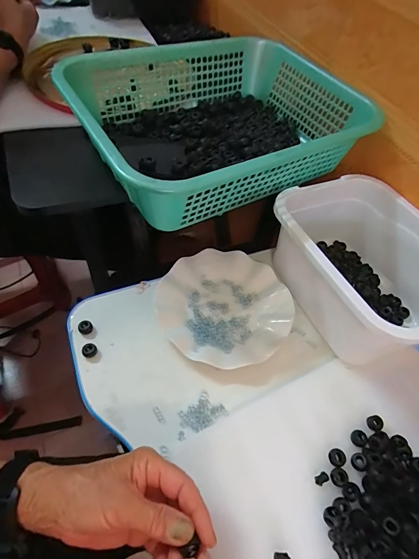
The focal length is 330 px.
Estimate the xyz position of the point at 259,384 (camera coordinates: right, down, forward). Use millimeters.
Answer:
(63, 133, 414)

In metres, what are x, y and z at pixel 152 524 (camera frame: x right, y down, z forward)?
(-0.044, 0.191, 0.256)

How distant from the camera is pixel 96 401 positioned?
385 mm

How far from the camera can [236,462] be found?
0.360 m

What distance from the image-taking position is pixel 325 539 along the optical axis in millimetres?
318

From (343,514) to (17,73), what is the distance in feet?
2.537

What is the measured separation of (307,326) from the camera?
472 mm

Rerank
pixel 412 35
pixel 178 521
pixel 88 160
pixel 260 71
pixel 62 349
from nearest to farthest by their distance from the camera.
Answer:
pixel 178 521 < pixel 412 35 < pixel 88 160 < pixel 260 71 < pixel 62 349

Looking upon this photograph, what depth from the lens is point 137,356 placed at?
1.373ft

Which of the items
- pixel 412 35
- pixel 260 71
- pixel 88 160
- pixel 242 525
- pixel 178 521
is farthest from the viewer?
pixel 260 71

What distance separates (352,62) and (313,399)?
0.495m

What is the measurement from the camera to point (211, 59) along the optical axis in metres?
0.542

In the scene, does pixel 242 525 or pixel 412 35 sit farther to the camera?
pixel 412 35

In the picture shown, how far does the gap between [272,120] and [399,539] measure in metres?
0.590

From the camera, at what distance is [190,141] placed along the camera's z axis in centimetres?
49.6

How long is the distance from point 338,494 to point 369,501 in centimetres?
2.9

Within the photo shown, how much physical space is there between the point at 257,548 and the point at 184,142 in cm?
50.8

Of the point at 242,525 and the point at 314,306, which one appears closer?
the point at 242,525

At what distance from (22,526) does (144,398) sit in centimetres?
15.5

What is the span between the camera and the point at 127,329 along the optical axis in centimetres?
43.6

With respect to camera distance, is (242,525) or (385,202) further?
(385,202)

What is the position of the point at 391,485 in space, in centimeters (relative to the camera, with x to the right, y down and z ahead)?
(18.2, 20.6, 32.9)

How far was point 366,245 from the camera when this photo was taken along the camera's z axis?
1.749 ft
